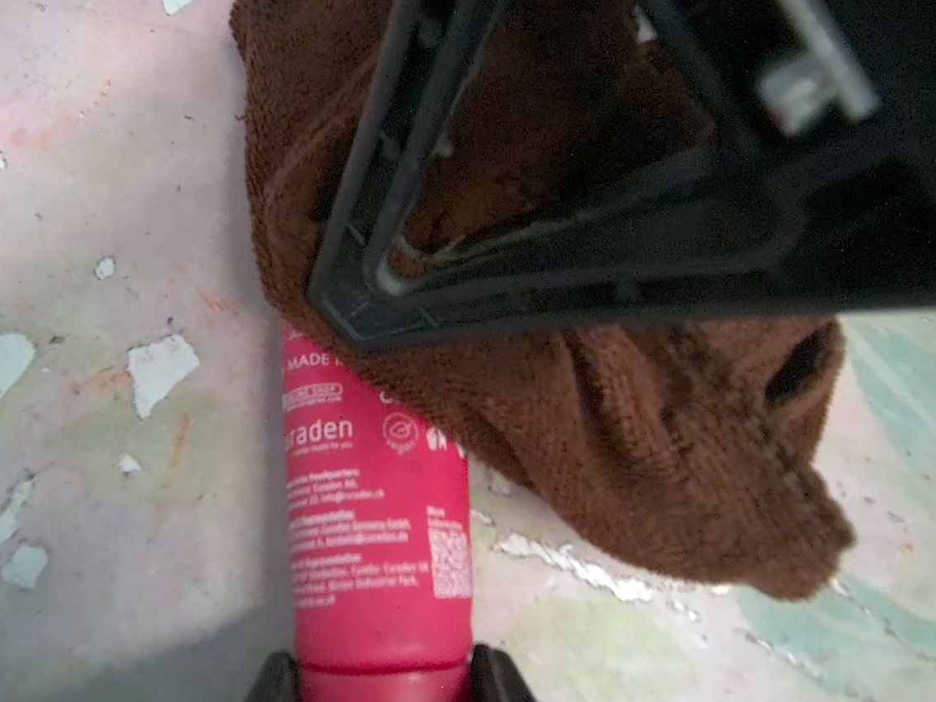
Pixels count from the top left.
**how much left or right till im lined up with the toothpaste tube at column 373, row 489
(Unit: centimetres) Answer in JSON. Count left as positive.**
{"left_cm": 0.2}

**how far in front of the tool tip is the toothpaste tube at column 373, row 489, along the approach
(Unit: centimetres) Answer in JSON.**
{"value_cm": 0.7}

